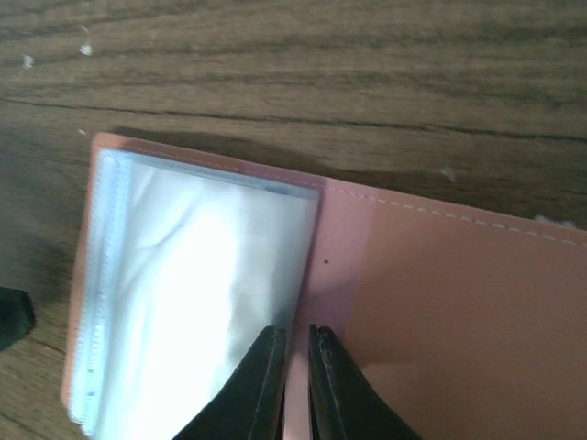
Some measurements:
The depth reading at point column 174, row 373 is 10cm.
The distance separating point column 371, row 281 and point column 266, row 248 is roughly 3cm.
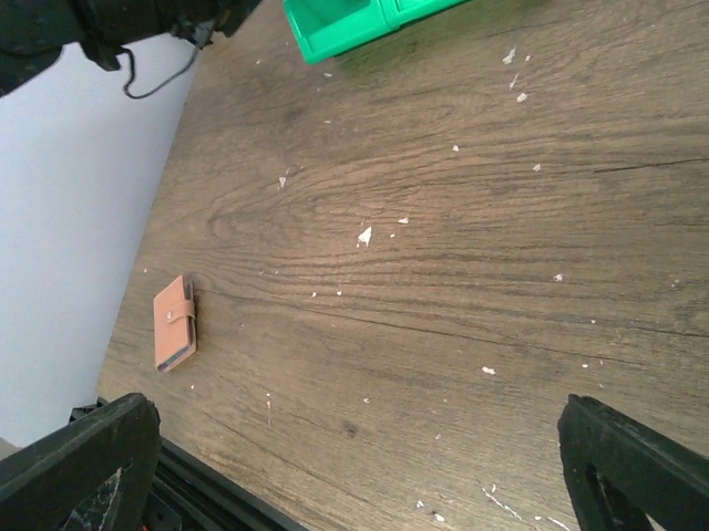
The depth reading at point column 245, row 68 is 67cm.
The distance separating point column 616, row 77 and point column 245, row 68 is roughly 54cm.
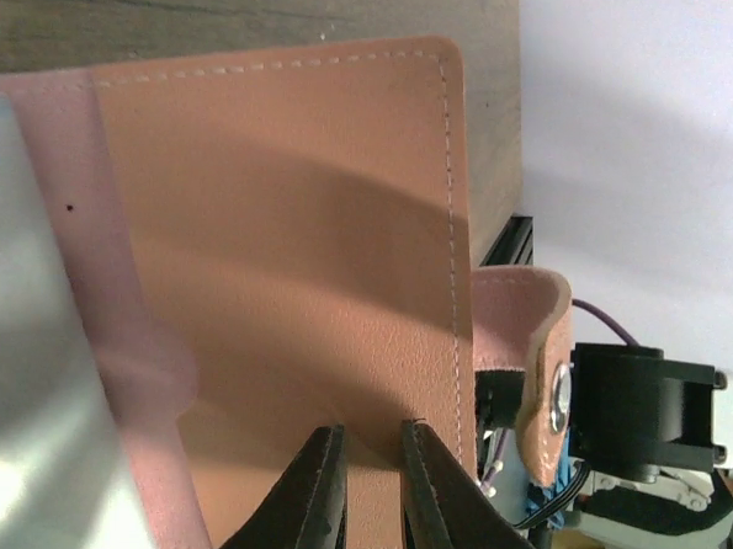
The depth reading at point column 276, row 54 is 8cm.
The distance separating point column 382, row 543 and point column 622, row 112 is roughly 58cm.
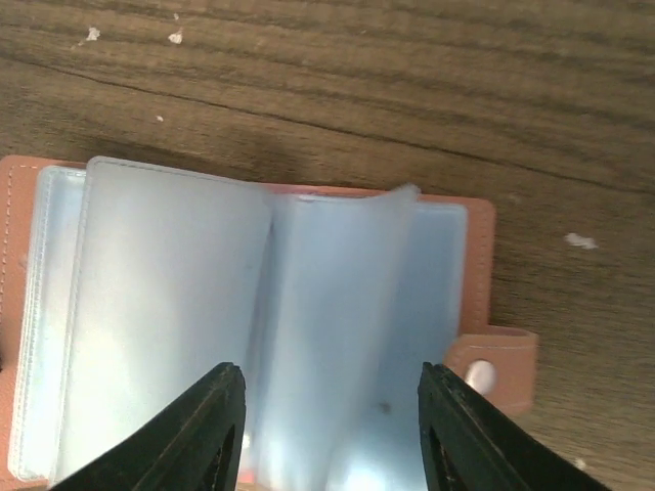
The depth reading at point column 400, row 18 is 14cm.
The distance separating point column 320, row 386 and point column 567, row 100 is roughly 12cm.
